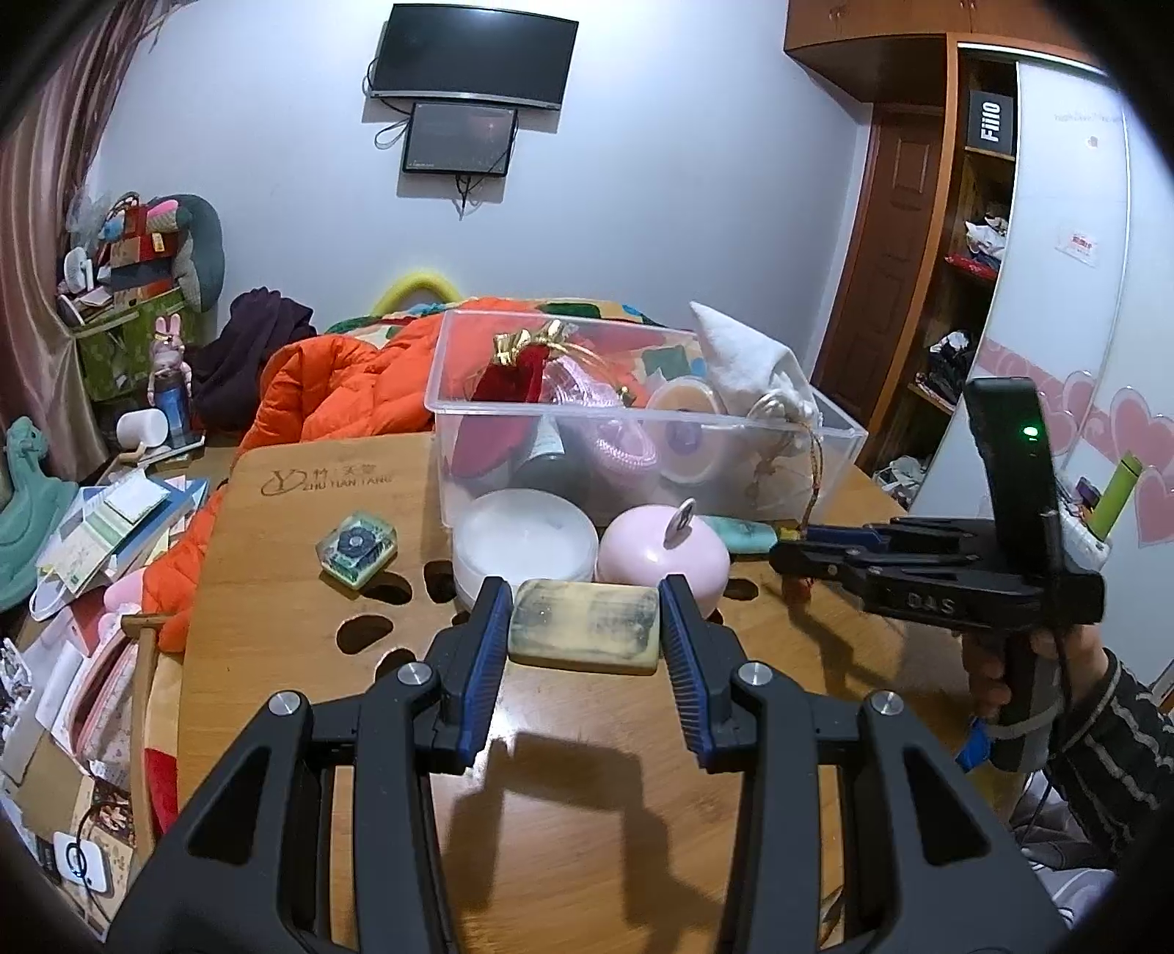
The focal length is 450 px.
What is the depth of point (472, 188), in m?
1.435
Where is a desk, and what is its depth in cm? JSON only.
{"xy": [308, 529], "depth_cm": 20.3}
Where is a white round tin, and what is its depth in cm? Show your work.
Position in the image: (523, 545)
Edge pixels: (452, 556), (594, 525)
Size in pixels = sqrt((594 - 452)^2 + (556 - 525)^2) = 145 px
True size ≈ 6.5 cm
Distance = focal length * true size / size in pixels = 450 * 6.5 / 145 = 20.2 cm
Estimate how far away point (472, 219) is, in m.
1.507
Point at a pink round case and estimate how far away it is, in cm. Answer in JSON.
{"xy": [662, 557], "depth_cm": 18.1}
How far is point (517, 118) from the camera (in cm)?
131.6
